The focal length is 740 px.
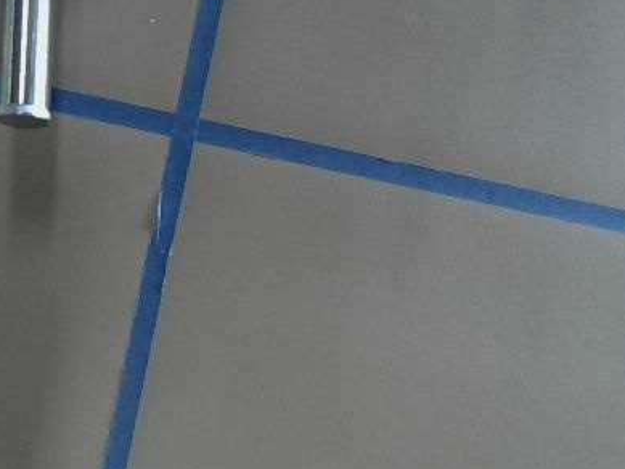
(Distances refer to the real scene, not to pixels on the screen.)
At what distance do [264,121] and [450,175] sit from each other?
0.09m

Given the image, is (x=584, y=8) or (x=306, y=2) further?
(x=584, y=8)

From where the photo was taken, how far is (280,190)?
31.9 centimetres

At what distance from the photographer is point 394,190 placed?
328mm

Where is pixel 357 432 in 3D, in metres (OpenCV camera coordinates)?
(0.019, 0.086, 0.324)

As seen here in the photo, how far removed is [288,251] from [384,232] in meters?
0.04

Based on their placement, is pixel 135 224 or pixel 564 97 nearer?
pixel 135 224

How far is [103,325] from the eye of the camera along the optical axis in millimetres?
305

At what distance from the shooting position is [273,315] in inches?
12.53

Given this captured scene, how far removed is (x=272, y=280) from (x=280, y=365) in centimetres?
3.7

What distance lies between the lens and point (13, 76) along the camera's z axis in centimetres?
24.7

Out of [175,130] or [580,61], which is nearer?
[175,130]

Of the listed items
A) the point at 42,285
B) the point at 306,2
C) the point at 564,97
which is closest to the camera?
the point at 42,285

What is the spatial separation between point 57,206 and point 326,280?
0.389 ft

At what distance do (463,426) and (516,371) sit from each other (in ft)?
0.11

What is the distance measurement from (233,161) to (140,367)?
0.10m

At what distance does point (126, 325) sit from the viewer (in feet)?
1.01

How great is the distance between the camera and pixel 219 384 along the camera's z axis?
31.4 centimetres

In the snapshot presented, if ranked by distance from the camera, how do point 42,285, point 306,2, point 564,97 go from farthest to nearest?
1. point 564,97
2. point 306,2
3. point 42,285

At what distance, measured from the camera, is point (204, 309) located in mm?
313

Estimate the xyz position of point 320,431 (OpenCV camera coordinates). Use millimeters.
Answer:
(3, 85, 321)

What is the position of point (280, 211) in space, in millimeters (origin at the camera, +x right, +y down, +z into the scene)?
(-14, -10, 319)

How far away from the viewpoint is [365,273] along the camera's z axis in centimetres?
32.6
